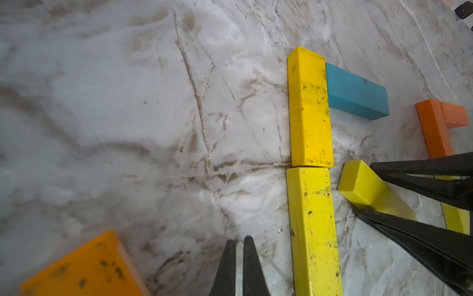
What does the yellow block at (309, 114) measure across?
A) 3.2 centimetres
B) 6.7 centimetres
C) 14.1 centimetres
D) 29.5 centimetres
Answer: A) 3.2 centimetres
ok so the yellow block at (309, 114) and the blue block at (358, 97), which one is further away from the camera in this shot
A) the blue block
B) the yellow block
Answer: A) the blue block
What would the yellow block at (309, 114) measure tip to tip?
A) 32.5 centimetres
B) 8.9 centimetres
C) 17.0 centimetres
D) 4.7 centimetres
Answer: B) 8.9 centimetres
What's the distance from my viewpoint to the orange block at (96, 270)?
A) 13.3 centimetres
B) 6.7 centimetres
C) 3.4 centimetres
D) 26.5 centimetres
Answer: B) 6.7 centimetres
